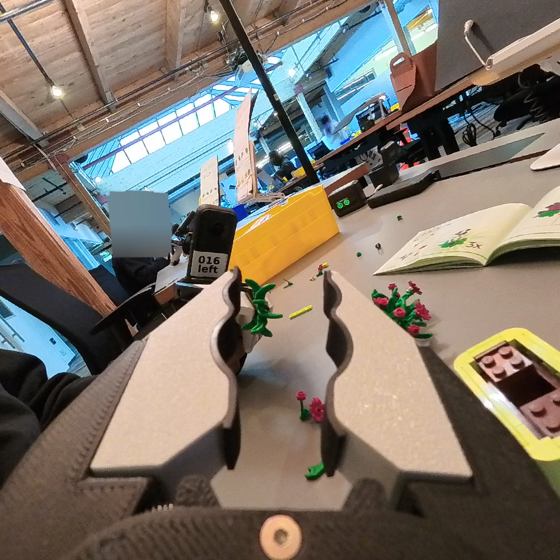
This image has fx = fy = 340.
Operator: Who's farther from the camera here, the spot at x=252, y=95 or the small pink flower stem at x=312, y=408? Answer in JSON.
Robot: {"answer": "spot at x=252, y=95"}
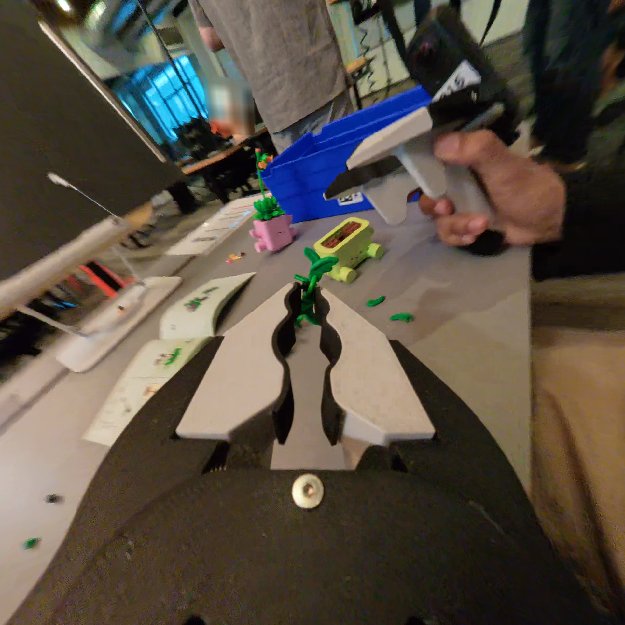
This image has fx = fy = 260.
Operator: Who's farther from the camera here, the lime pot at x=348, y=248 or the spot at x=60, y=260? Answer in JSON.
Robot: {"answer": "spot at x=60, y=260"}
